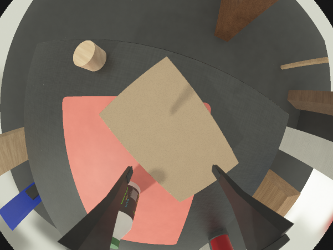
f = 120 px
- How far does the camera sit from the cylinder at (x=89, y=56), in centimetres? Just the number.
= 15.6
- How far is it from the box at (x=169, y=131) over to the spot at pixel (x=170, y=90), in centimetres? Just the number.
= 6.1
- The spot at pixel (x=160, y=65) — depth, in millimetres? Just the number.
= 164
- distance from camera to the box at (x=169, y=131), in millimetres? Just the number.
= 184
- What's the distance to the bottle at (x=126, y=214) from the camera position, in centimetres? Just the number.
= 16.4
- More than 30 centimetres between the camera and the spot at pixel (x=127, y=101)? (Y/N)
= N
